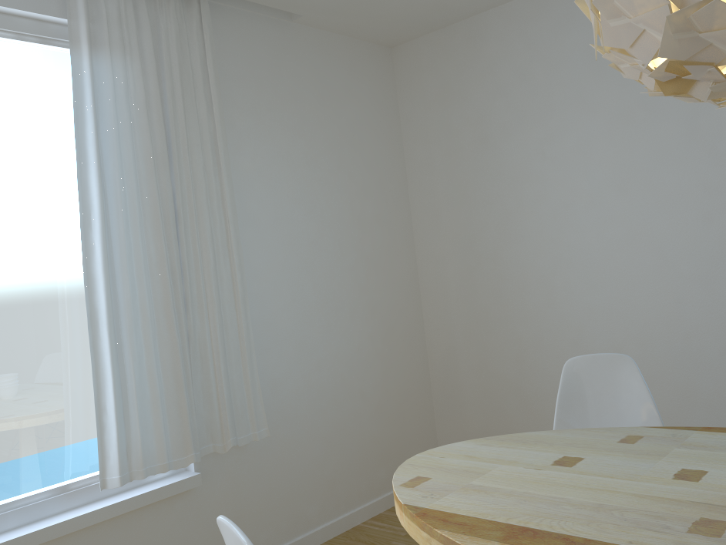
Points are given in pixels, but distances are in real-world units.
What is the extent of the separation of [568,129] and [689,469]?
2148 millimetres

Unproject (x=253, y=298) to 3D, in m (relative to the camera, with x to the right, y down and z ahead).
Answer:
(-0.53, 0.12, 3.30)

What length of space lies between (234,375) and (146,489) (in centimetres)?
57

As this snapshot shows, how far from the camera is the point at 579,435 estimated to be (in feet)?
7.25

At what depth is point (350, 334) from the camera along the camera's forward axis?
3.77 meters

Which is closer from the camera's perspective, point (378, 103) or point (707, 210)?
point (707, 210)

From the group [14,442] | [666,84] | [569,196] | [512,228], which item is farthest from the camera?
[512,228]

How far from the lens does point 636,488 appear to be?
1691 mm

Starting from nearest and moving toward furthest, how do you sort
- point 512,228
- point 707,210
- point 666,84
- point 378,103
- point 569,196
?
point 666,84 → point 707,210 → point 569,196 → point 512,228 → point 378,103

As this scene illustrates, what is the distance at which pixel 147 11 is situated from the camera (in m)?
2.91

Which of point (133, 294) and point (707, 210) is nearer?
point (133, 294)

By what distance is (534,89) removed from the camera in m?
3.61

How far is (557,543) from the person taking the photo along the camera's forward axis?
4.71 ft

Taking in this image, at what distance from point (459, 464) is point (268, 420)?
1470 mm

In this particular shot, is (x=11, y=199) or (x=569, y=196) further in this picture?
(x=569, y=196)

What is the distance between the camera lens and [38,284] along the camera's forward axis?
2656 millimetres

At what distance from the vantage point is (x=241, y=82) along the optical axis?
3.34 meters

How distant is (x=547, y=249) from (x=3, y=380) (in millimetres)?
2609

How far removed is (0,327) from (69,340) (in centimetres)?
27

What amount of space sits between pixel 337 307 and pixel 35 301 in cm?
155

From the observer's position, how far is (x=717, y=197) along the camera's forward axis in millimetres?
3063

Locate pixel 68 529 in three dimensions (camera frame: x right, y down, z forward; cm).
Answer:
(-106, 93, 255)

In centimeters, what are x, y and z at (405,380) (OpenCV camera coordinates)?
(25, 63, 408)
